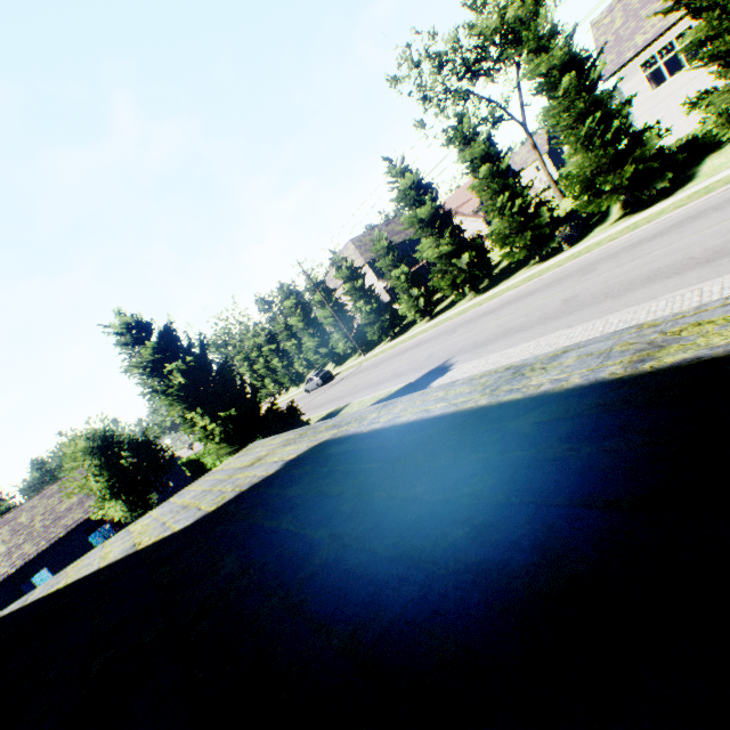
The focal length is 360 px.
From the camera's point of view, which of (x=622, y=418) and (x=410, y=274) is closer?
(x=622, y=418)

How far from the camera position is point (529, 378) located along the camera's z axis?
302 centimetres

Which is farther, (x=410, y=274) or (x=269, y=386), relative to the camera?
(x=269, y=386)

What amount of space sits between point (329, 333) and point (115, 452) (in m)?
30.8

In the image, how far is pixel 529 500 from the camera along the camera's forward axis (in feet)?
4.45

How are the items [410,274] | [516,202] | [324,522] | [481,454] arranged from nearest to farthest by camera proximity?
[481,454]
[324,522]
[516,202]
[410,274]

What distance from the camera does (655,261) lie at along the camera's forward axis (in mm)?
12188

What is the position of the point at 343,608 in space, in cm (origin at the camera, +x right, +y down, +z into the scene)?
(-7, 84, 127)

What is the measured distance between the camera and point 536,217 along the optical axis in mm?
23141

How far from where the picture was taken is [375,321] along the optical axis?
37094 millimetres

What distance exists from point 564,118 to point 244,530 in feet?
77.8

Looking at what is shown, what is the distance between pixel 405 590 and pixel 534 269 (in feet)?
82.9

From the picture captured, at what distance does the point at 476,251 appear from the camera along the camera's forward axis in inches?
1072

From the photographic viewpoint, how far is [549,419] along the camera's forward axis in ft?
6.57

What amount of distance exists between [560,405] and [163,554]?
339cm

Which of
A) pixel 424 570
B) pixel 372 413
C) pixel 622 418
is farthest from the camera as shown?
pixel 372 413

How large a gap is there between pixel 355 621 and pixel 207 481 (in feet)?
22.1

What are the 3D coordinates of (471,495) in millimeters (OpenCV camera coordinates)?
(467, 572, 1599)

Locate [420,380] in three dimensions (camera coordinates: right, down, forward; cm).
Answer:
(264, 73, 1742)

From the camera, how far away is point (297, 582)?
160cm

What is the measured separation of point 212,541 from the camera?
9.39 feet

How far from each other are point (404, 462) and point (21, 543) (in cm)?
4257
